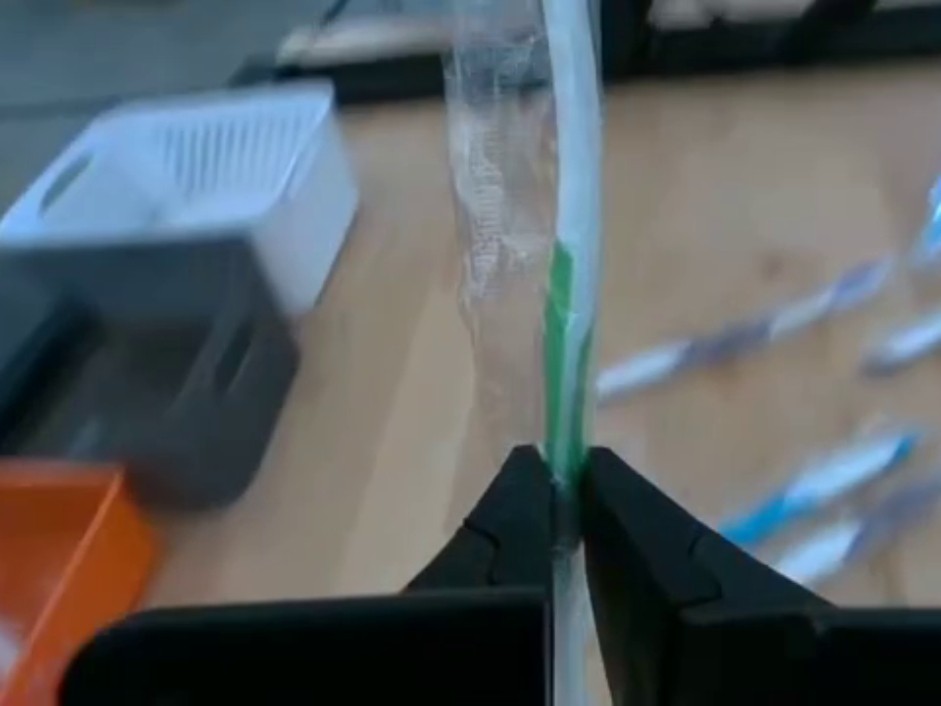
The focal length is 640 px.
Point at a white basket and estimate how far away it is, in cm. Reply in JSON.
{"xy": [212, 165], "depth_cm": 49.3}
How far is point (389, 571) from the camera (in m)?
0.30
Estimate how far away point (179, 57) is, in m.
3.00
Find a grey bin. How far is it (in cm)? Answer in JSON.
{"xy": [130, 365], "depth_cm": 42.0}
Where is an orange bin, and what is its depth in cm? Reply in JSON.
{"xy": [28, 536], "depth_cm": 33.6}
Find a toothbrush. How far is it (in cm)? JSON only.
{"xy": [847, 540], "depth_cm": 26.3}
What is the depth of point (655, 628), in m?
0.06
